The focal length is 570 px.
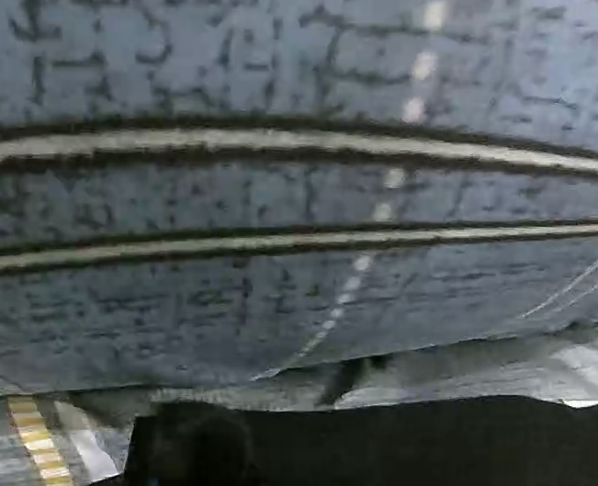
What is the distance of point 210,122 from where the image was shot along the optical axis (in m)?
0.05

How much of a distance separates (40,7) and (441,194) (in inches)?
1.98

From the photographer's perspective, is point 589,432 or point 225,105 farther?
point 589,432

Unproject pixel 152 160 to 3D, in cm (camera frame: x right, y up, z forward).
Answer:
(-1.3, 0.8, 5.1)

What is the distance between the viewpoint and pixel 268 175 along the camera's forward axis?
0.189ft

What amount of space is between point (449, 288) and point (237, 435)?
0.159 feet

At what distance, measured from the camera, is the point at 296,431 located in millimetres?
120

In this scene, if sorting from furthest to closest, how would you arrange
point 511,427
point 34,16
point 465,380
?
1. point 465,380
2. point 511,427
3. point 34,16

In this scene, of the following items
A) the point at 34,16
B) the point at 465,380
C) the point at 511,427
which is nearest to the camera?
the point at 34,16

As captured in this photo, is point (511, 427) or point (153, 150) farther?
point (511, 427)

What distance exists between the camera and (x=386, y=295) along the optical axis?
0.09 m

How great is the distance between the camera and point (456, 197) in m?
0.07

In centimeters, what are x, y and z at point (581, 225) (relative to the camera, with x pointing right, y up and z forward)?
(5.0, 0.4, 9.1)

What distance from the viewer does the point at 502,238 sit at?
85mm

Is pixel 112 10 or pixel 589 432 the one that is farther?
pixel 589 432

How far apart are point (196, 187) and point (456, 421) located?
0.10 metres

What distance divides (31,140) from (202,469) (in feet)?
0.24

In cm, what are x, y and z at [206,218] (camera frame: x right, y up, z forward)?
(-1.0, 0.3, 6.0)

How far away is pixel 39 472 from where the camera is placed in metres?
0.09

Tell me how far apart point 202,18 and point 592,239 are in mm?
86

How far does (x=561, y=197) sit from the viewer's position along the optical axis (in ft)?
0.26

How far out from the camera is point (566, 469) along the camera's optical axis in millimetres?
129
